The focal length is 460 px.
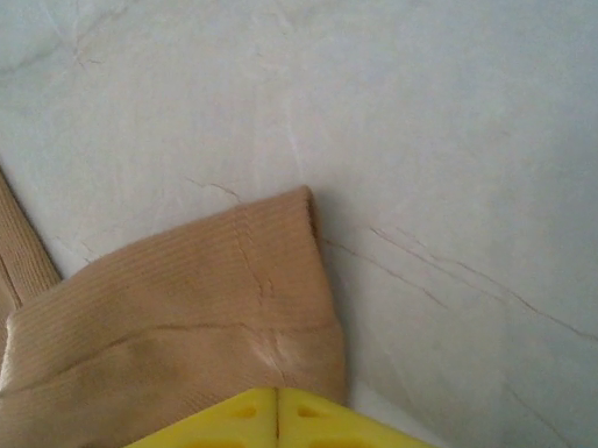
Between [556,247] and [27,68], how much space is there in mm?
181

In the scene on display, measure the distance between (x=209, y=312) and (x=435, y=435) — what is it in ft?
0.189

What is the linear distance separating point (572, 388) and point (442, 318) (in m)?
0.024

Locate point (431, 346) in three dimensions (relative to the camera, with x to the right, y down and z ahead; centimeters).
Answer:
(2.7, 2.5, 9.4)

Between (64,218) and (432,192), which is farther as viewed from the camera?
(64,218)

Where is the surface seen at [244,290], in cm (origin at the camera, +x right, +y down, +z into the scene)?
(-1.3, 1.6, 10.7)

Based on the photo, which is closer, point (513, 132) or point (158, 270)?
point (513, 132)

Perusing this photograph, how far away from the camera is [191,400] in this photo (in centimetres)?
12.0

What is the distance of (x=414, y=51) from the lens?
0.093 metres

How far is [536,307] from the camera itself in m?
0.084

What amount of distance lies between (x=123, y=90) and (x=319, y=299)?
91 mm

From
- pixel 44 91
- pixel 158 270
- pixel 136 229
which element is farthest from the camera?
pixel 44 91

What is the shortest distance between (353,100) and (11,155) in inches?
5.84

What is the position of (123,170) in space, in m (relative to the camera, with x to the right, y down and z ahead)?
(-0.055, -0.017, 0.140)

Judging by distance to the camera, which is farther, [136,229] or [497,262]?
[136,229]

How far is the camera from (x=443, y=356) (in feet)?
0.303

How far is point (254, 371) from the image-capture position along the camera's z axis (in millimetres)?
110

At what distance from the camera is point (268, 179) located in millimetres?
112

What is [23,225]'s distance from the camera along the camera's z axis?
16.9 centimetres

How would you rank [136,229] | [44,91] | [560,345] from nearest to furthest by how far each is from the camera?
[560,345] → [136,229] → [44,91]

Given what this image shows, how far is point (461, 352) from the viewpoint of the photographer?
0.091 m

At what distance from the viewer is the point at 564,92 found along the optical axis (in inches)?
3.16

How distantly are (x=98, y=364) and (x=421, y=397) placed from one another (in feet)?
0.271
